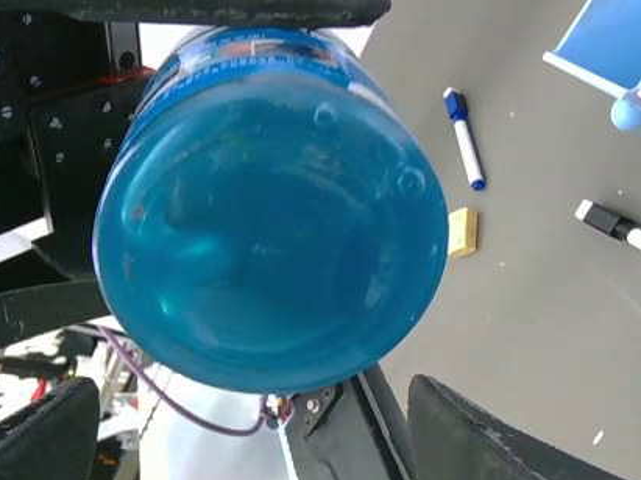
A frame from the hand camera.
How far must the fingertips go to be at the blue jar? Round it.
6 cm
